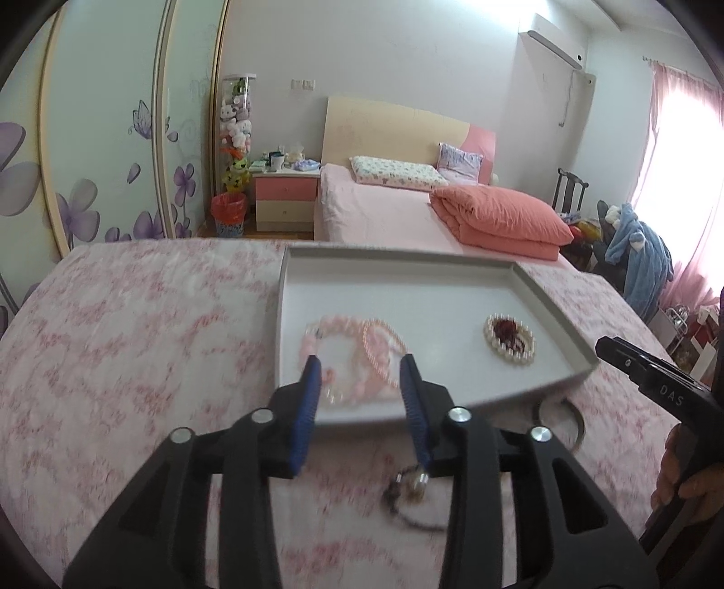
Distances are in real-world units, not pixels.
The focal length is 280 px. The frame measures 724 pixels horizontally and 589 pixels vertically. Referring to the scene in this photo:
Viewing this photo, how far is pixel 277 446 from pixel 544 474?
0.235 ft

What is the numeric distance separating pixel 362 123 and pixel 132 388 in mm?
2152

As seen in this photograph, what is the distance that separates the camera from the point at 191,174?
4.808ft

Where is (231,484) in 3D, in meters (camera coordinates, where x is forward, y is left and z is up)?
(0.049, 0.030, -0.044)

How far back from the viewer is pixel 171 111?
97.8 cm

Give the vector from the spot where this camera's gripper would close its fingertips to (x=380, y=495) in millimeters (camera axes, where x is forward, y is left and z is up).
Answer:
(14, -13, -93)

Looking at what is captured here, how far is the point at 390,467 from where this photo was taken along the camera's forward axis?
0.161 meters

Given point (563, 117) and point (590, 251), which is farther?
point (563, 117)

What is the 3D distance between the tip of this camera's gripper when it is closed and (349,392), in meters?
0.075

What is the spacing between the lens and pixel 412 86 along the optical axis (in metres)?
1.711

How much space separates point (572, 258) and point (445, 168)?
4.698ft

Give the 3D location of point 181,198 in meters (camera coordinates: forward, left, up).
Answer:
(1.373, 1.100, 0.597)

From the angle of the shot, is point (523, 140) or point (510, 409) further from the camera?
point (523, 140)

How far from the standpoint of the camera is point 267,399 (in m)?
0.190

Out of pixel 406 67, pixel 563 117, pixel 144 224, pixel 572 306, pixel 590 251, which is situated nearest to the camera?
pixel 572 306

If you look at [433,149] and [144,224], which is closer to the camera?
[144,224]

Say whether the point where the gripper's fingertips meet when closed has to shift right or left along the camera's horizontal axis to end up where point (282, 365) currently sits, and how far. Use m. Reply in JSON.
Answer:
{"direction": "left", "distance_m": 0.063}

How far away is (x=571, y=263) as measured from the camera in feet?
6.707

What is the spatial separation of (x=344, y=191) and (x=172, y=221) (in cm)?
101.9

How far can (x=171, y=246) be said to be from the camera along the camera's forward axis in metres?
0.333

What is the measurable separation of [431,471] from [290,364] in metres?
0.170

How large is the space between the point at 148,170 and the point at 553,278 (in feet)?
5.268

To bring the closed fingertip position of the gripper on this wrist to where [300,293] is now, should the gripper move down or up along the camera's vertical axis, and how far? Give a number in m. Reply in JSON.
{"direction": "up", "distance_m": 0.037}

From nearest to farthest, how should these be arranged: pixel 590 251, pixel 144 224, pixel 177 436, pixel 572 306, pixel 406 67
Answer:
pixel 177 436
pixel 572 306
pixel 144 224
pixel 406 67
pixel 590 251

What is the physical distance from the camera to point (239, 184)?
1772mm

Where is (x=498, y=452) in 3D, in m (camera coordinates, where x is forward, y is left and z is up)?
(0.062, -0.039, -0.044)

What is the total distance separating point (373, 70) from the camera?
1599 mm
